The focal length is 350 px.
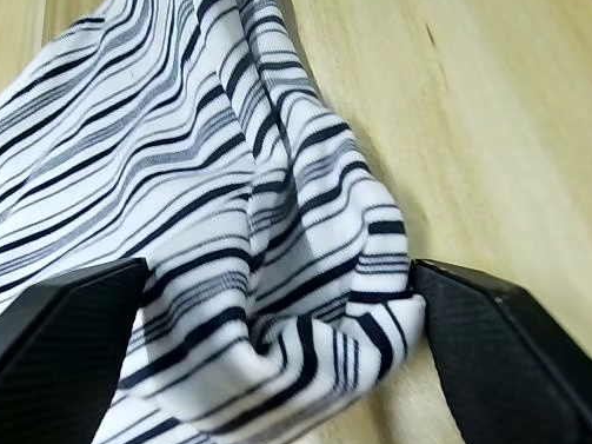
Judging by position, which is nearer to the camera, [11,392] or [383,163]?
[11,392]

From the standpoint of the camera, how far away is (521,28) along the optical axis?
0.374 ft

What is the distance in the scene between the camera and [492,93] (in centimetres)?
11.1

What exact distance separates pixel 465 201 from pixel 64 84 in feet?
0.636

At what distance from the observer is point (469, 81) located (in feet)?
0.377

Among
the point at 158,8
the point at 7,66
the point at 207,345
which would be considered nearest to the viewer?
the point at 207,345

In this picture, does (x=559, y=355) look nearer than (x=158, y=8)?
Yes

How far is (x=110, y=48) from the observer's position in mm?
176

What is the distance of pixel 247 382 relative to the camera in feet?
0.251

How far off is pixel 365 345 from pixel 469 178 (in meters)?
0.059

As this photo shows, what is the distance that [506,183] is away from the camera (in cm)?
10.1

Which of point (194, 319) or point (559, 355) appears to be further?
point (194, 319)

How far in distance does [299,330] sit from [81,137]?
14.4 centimetres

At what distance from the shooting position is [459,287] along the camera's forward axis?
0.072 m

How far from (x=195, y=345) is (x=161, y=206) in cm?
5.6

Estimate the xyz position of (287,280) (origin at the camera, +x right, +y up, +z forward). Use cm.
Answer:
(-0.2, -1.6, 9.5)

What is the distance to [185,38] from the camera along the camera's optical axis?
0.492ft

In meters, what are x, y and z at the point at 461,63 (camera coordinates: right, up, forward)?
(0.052, 0.050, 0.118)

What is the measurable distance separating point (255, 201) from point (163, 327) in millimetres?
43

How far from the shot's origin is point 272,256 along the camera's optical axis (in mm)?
99

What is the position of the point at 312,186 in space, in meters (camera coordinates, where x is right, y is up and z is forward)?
(0.005, 0.010, 0.104)

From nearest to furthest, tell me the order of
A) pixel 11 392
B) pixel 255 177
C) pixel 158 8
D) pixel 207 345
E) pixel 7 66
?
1. pixel 11 392
2. pixel 207 345
3. pixel 255 177
4. pixel 158 8
5. pixel 7 66

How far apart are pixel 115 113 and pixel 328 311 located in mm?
134
